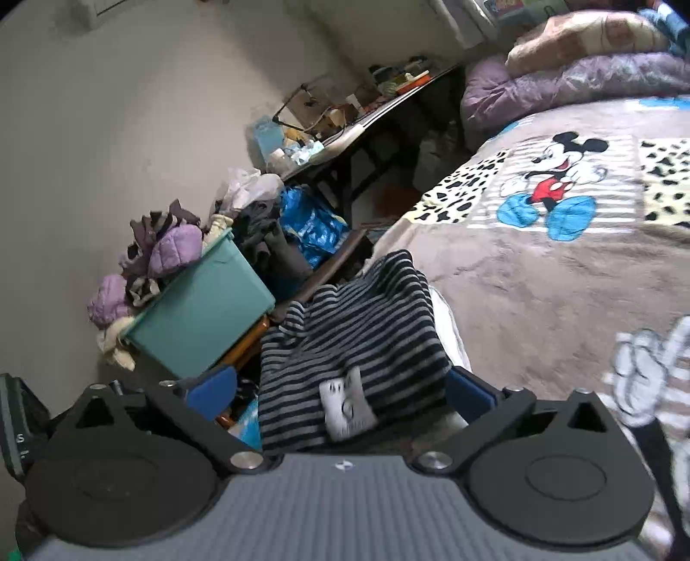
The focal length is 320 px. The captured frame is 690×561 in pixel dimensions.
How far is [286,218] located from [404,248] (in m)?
0.542

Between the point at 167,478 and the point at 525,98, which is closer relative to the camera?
the point at 167,478

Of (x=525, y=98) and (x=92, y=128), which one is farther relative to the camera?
(x=92, y=128)

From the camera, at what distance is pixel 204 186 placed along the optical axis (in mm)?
1307

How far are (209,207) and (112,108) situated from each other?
73.4cm

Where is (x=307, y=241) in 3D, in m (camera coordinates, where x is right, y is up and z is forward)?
(-0.114, 0.167, 1.063)

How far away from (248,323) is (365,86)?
4.769 ft

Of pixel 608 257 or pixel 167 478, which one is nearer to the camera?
pixel 167 478

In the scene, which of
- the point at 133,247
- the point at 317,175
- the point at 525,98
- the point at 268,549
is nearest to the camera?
the point at 268,549

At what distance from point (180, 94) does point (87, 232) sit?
2.524ft

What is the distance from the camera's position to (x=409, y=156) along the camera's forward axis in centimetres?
165.5

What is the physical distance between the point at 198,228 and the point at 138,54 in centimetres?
114.6

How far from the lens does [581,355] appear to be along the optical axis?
247 mm

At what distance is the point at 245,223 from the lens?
1064 millimetres

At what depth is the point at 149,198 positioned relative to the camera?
1195mm

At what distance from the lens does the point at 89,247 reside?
107.4 cm

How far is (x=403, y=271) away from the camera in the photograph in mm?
293

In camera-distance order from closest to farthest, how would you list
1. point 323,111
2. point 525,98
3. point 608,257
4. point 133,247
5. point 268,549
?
point 268,549
point 608,257
point 525,98
point 133,247
point 323,111

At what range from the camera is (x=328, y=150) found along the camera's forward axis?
37.76 inches

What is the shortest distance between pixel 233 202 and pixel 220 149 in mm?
452

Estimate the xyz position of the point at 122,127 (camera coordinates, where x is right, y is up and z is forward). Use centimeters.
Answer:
(-100.0, 75.0, 107.4)

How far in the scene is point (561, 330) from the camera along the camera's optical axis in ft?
0.925

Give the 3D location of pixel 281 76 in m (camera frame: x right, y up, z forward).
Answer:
(-0.317, 1.137, 1.406)
